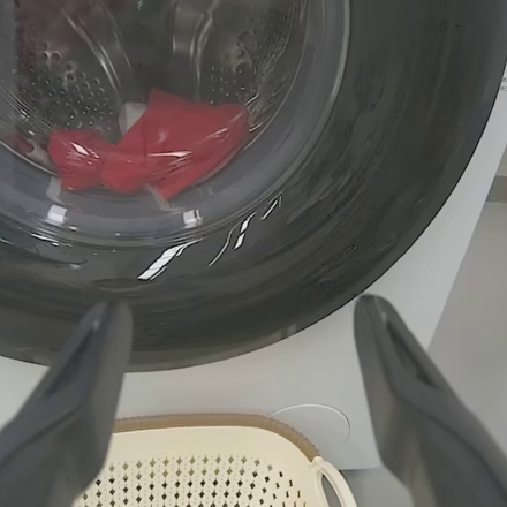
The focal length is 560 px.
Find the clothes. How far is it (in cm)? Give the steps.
Position in the image: (154, 150)
Opposite edges: (140, 116), (173, 195)
Size in the image = √((173 - 140)² + (195 - 116)²) = 86 px
Actual size ≈ 7.3 cm
Distance from the camera = focal length · actual size / size in the image = 560 · 7.3 / 86 = 47.5 cm
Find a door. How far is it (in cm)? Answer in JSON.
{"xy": [432, 44], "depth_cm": 38.5}
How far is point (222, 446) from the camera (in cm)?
56.6
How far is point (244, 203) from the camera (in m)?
0.47
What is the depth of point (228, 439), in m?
0.56
